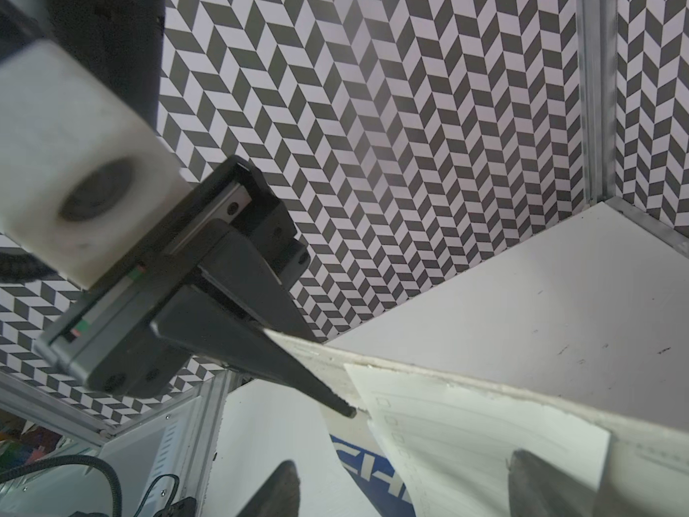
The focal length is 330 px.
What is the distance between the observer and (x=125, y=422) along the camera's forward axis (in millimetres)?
674

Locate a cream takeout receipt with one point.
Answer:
(475, 438)

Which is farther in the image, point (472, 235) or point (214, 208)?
point (472, 235)

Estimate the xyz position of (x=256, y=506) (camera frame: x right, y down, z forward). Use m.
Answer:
(-0.020, 0.053, 0.075)

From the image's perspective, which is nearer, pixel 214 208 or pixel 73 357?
pixel 73 357

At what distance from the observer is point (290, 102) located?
429 millimetres

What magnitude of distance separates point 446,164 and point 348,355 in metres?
0.432

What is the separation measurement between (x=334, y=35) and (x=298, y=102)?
79 millimetres

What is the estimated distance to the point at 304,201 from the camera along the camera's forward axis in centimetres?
49.7

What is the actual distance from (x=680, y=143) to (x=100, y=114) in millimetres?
530

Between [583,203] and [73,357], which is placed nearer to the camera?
[73,357]

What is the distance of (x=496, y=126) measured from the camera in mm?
463

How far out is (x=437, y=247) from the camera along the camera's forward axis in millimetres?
557

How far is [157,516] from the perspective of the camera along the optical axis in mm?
457

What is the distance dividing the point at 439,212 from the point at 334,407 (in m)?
0.435

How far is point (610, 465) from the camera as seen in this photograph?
6.5 cm

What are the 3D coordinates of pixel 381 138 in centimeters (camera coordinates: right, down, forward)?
(5.4, -15.0, 46.0)

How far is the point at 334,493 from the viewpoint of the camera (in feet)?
1.206
